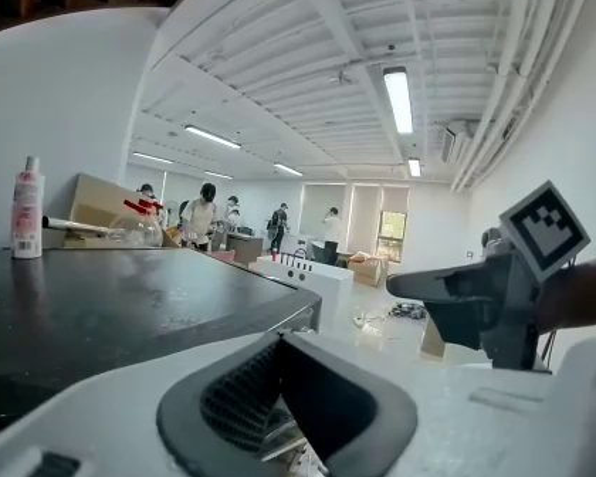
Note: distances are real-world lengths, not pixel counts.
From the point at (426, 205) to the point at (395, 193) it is 76 cm.
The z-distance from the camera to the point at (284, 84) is 224 cm.
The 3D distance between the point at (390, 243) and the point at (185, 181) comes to 504 cm.
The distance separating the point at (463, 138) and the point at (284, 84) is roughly 252 cm.
